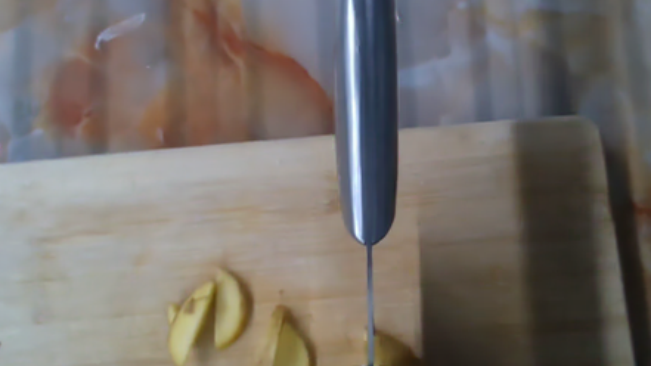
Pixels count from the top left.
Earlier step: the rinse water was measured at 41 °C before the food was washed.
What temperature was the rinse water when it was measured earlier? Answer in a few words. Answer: 41 °C
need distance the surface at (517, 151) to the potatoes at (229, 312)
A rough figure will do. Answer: approx. 155 millimetres
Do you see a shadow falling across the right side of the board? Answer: Yes, a dark shadow falls across the right side of the board.
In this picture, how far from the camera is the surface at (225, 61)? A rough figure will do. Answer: approx. 357 millimetres
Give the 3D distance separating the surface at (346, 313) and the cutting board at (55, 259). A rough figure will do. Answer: approx. 140 millimetres
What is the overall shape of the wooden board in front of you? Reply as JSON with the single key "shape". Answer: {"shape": "rectangle with rounded corners"}
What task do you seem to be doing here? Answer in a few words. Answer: Cutting food into pieces
